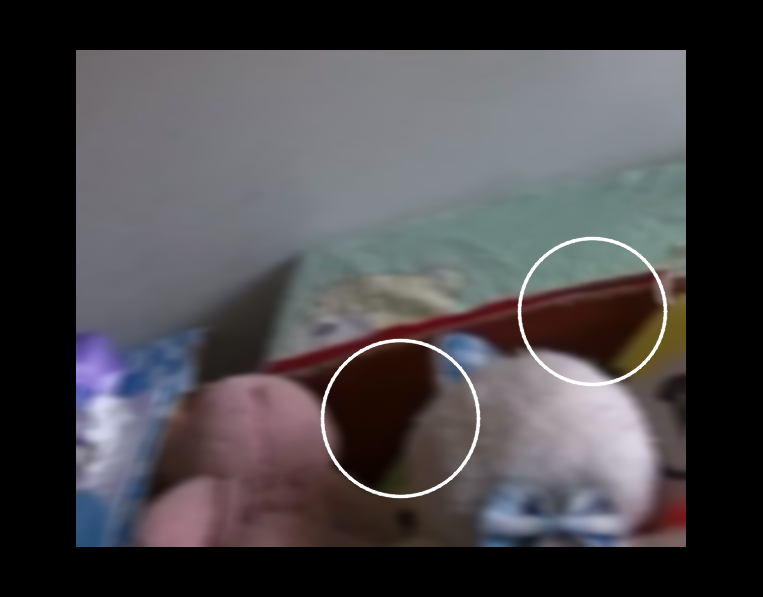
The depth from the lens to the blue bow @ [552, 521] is 16.6 centimetres.
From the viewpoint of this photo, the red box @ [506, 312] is 27.7 centimetres away.
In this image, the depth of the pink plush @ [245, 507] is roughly 21.2 centimetres.
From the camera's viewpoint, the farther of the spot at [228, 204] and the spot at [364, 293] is the spot at [228, 204].
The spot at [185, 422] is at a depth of 24.0 centimetres.
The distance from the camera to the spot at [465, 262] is 57.3 centimetres.
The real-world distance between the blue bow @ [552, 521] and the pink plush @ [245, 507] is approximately 10.3 centimetres.
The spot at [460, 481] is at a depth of 17.3 centimetres.
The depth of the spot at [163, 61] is 59.6 centimetres.
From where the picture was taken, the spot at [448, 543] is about 17.9 centimetres away.
